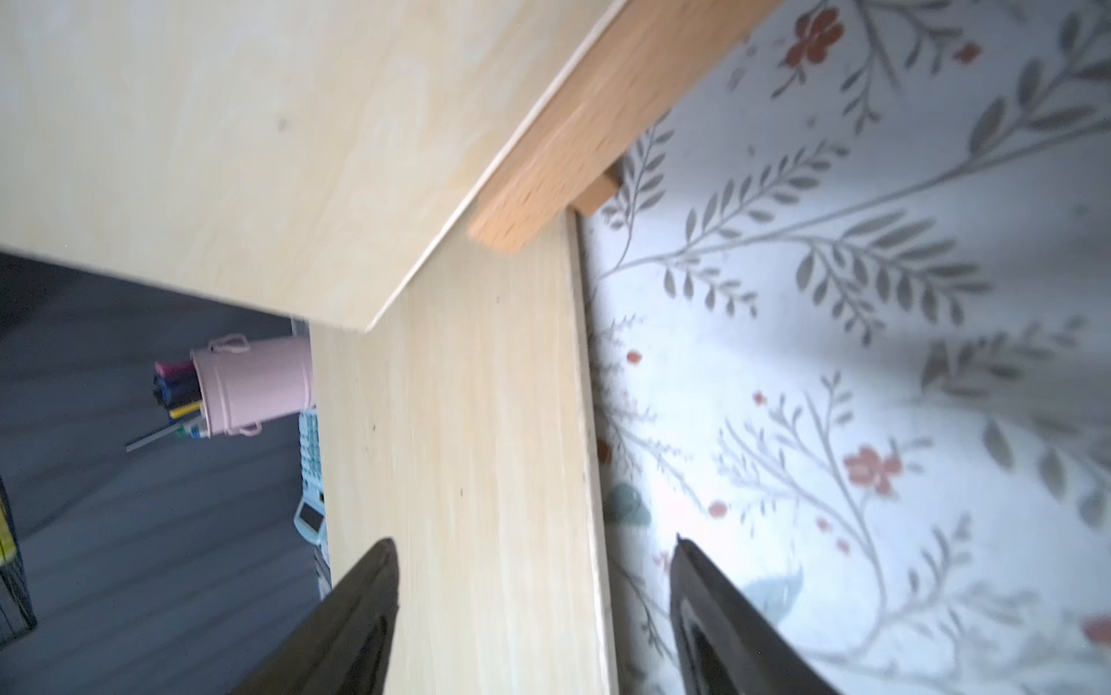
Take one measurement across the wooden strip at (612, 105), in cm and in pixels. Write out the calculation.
Physical size: about 2.2 cm
Edges: (573, 70), (643, 132)
Apparent size = sqrt((643 - 573)^2 + (132 - 70)^2) = 94 px
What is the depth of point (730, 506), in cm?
14.3
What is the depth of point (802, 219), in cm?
11.4
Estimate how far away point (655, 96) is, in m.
0.093
